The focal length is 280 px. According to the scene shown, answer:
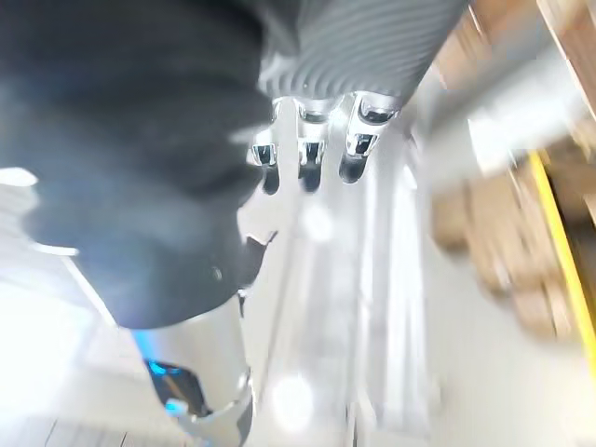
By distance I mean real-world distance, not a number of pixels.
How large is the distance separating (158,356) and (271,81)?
0.242 feet

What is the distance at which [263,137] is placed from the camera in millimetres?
121

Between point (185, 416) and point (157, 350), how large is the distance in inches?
1.12

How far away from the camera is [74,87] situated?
0.04m

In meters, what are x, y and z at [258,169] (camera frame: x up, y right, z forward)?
(0.015, -0.007, 0.065)

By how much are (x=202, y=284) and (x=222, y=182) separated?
2.6cm

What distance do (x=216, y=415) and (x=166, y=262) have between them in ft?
0.18

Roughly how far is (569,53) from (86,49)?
1.65m

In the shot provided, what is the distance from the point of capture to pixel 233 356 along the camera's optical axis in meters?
0.08

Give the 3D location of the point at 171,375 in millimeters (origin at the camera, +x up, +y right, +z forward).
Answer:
(-38, -31, 75)

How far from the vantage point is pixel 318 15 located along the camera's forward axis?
0.05m

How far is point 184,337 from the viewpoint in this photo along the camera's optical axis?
70mm

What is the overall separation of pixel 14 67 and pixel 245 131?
1.35 inches

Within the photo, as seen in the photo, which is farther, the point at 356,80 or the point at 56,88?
the point at 356,80

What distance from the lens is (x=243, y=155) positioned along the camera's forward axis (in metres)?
0.06

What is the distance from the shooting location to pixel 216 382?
3.12 inches

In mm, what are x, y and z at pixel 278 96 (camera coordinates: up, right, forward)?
(39, -3, 78)

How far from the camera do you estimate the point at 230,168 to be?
57 millimetres

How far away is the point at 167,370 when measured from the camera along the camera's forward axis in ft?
0.24

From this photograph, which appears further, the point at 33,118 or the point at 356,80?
the point at 356,80
